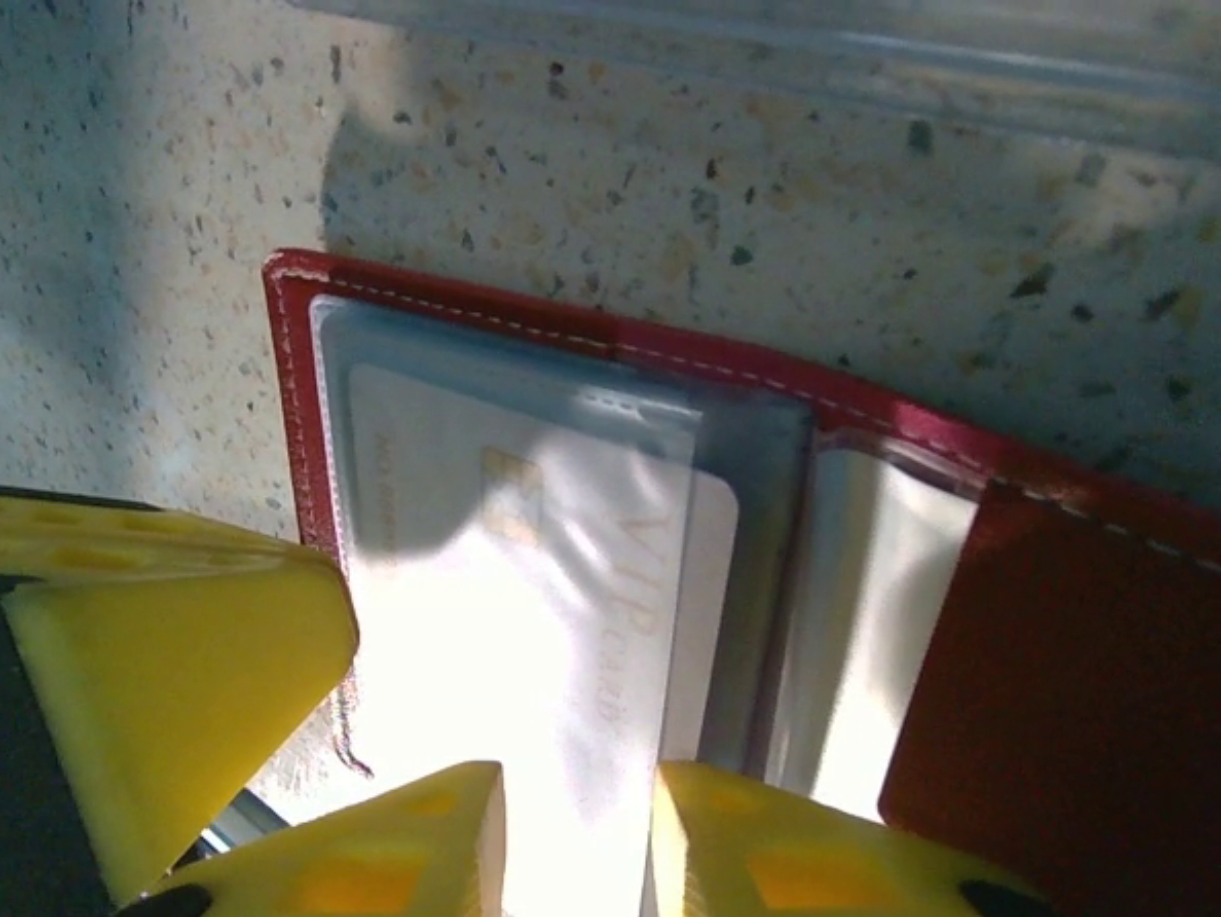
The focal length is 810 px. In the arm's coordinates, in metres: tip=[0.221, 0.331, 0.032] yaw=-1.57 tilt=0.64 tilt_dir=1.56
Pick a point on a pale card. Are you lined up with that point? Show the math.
Pale card: at (523, 617)
Going straight down, the gripper lands at: (627, 749)
Error right in the picture ≈ -0.016 m
Error up in the picture ≈ 0.014 m
Picture right, in the arm's axes = (cos(yaw), sin(yaw)) = (cos(-1.57), sin(-1.57)) = (0.001, -1.000)
Picture up, in the arm's axes = (-sin(yaw), cos(yaw)) = (1.000, 0.001)
Move = error right × picture right + error up × picture up = -0.016 × (0.001, -1.000) + 0.014 × (1.000, 0.001) = (0.014, 0.016) m
Goal = tip + move = (0.221, 0.331) + (0.014, 0.016) = (0.235, 0.347) m
Distance to move = √(0.014² + 0.016²) = 0.021 m
Lined up (within 0.02 m)? 0.021 ≥ 0.02, so no
